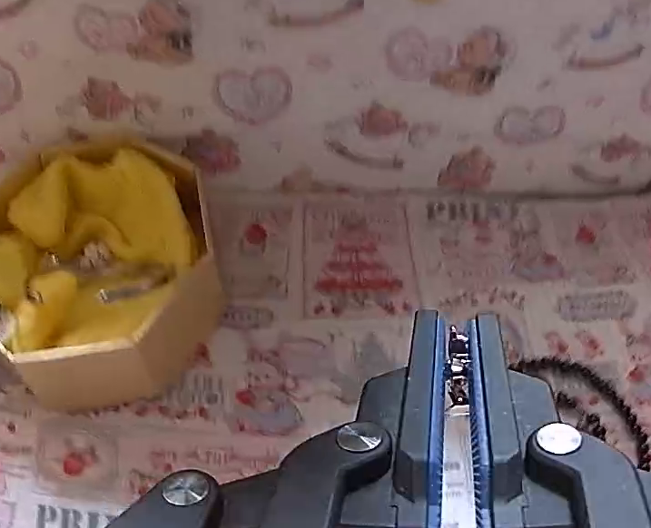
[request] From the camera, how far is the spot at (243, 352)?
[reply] I'd estimate 0.236 meters.
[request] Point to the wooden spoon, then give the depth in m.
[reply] There isn't a wooden spoon in this view.
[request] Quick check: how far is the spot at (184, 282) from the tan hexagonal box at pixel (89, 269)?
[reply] That's roughly 0.070 meters.
